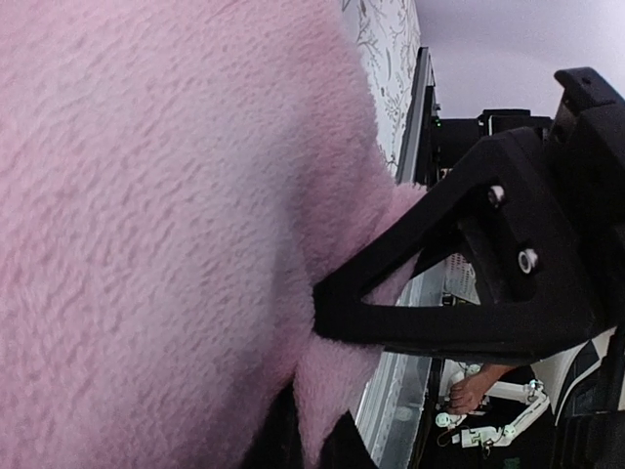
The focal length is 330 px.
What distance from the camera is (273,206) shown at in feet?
0.23

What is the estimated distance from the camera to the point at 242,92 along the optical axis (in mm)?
62

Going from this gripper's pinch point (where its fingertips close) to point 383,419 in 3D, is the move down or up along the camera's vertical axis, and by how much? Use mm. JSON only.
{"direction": "down", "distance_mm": 102}

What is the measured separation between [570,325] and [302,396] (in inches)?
2.71

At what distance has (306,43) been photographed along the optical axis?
7.3 centimetres

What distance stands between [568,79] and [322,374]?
104 millimetres

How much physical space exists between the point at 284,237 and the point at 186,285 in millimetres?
25

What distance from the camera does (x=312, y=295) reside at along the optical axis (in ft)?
0.31

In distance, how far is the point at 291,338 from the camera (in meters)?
0.08

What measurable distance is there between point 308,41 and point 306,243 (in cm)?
5.2

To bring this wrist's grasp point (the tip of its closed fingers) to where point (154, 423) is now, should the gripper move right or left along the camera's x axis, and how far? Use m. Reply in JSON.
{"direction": "left", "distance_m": 0.031}

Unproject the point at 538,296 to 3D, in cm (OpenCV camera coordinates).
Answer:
(5.5, 1.6, 6.6)

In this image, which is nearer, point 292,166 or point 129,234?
point 129,234

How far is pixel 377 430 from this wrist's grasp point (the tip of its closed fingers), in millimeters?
175

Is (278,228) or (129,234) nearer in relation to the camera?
(129,234)

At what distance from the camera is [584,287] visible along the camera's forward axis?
0.06m

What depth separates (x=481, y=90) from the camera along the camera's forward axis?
52.2cm

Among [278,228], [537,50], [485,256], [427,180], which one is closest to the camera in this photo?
[278,228]

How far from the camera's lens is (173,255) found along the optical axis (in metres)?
0.06

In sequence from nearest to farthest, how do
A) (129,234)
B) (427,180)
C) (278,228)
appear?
1. (129,234)
2. (278,228)
3. (427,180)

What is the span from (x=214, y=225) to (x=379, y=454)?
284 mm

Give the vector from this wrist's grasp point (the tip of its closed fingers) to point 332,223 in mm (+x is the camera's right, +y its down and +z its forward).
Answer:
(6, -54, 1)

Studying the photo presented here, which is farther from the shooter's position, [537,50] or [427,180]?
[537,50]

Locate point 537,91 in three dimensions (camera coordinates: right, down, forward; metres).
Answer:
(0.422, -0.256, 0.479)

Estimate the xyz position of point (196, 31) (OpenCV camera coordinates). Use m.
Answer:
(-0.025, -0.044, 0.062)

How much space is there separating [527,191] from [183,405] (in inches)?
3.90

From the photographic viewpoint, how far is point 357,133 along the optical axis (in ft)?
0.29
